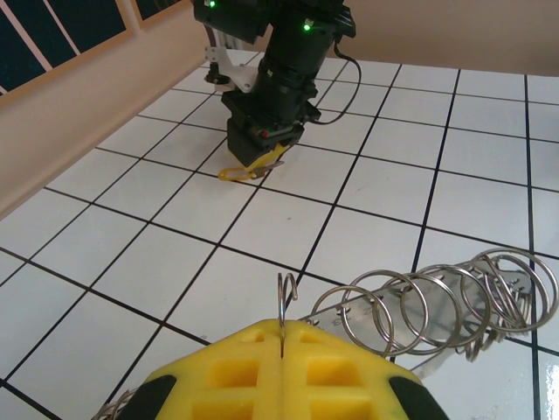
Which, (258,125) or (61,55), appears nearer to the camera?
(258,125)

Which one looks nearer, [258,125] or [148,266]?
[258,125]

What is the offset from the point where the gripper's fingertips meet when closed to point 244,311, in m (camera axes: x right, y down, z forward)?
(-0.033, 0.059, 0.228)

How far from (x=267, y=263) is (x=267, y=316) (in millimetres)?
59

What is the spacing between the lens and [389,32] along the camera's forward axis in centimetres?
68.3

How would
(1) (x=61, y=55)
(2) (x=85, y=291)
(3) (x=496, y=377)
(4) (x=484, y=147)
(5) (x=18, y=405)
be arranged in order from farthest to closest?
(1) (x=61, y=55), (4) (x=484, y=147), (2) (x=85, y=291), (5) (x=18, y=405), (3) (x=496, y=377)

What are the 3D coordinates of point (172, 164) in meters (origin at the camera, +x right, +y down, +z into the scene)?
(-0.151, -0.067, 0.494)

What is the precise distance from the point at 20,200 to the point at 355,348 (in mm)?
570

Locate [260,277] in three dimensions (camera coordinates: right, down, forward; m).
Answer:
(-0.017, 0.066, 0.346)

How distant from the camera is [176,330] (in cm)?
31.5

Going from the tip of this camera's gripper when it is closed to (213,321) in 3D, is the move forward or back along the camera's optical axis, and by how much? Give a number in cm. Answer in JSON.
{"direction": "forward", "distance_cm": 22.4}

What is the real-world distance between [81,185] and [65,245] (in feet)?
0.371

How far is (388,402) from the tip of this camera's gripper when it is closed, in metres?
0.040

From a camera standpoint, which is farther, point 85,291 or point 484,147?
point 484,147

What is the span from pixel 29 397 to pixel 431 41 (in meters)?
0.793

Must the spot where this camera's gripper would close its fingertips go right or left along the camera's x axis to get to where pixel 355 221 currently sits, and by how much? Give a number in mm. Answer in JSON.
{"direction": "right", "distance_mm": 84}

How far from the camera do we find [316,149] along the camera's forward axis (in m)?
0.482

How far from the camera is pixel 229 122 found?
39.8cm

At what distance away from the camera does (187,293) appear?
1.121 feet

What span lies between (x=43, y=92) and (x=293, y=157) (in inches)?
14.87

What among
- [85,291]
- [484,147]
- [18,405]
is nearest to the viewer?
[18,405]

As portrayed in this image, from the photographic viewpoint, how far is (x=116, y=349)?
30.8 cm

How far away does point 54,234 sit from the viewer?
421 mm

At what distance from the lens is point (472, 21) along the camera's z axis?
615 mm

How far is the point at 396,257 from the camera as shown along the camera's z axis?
344 millimetres

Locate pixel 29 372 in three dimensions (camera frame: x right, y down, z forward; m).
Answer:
(-0.220, 0.141, 0.302)

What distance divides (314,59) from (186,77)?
46.3 cm
